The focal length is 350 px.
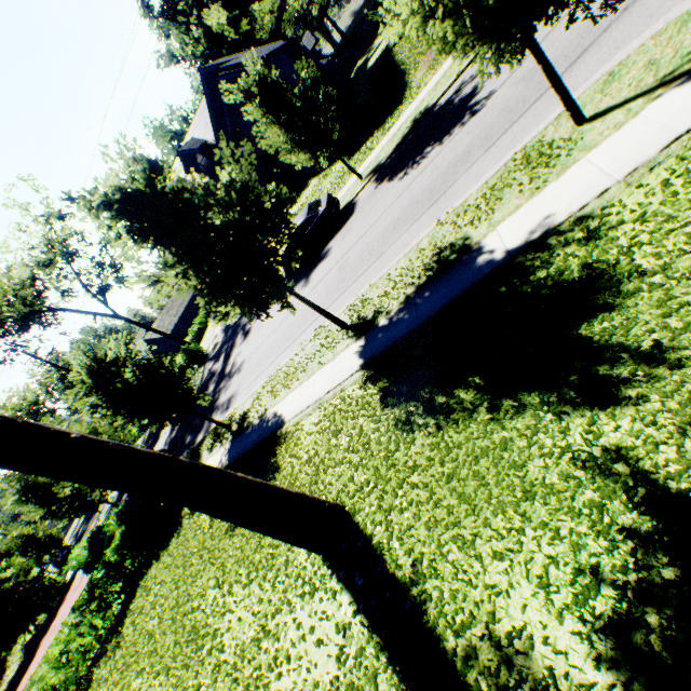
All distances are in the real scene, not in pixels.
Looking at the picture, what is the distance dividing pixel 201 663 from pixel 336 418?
17.7 feet

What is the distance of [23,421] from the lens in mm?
3982

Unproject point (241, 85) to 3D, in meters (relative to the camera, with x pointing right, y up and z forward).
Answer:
(-4.51, 11.25, 14.97)

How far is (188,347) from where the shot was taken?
31828 mm

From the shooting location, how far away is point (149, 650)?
29.2 feet

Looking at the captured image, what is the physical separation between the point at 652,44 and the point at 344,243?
419 inches

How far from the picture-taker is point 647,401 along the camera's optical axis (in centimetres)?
336

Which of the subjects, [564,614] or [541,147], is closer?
[564,614]

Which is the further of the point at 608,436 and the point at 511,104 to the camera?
the point at 511,104

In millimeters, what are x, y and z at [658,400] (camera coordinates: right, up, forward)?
(2953, -515, 3264)

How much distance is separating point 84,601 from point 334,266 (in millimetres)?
15857

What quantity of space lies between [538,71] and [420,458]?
10.4 m

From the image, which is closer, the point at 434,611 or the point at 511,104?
the point at 434,611

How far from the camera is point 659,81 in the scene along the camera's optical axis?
558 cm

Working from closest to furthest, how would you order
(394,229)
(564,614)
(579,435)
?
(564,614) → (579,435) → (394,229)

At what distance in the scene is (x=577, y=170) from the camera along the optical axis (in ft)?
19.9

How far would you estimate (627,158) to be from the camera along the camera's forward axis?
210 inches

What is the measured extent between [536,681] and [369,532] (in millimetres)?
2791

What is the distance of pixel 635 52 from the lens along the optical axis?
20.8 ft

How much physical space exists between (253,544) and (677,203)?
968 cm

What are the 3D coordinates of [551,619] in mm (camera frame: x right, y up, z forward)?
(1755, -2335, 2947)

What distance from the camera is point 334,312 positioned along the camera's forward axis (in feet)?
40.2

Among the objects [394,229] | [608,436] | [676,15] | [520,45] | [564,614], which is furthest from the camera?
[394,229]
